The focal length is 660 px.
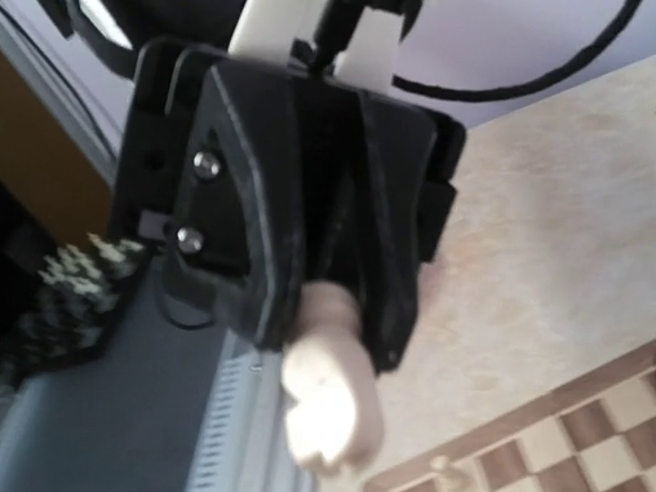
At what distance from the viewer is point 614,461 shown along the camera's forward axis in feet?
1.171

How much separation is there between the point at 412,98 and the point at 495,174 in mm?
167

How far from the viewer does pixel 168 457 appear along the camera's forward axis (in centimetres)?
60.6

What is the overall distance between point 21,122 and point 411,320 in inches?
60.65

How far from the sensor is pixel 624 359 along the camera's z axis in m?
0.405

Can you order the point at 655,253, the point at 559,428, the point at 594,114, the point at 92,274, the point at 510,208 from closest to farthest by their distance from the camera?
the point at 559,428, the point at 655,253, the point at 510,208, the point at 594,114, the point at 92,274

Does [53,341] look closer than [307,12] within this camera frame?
No

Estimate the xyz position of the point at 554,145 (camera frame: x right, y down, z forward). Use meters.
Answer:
(0.237, -0.105, 0.665)

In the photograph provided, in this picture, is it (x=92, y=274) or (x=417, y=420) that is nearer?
(x=417, y=420)

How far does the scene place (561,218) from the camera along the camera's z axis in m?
0.578

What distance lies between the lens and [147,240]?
19.8 cm

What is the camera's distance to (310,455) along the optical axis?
0.347 feet

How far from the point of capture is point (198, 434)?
610 millimetres

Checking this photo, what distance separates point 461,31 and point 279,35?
2.012 ft

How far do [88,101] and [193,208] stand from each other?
0.735 metres

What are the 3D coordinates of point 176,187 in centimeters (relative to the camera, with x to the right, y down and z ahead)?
(-4.4, -1.7, 18.6)

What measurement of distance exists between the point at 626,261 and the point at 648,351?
118 millimetres

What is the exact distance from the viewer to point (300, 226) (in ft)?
0.411

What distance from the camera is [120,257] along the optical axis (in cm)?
98.9

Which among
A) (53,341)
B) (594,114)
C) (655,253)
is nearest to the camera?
(655,253)

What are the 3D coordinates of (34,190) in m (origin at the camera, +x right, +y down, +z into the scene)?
(-0.734, -0.138, 1.561)

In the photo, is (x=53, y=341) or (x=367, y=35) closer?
(x=367, y=35)

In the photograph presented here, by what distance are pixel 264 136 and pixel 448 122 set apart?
3.10 inches
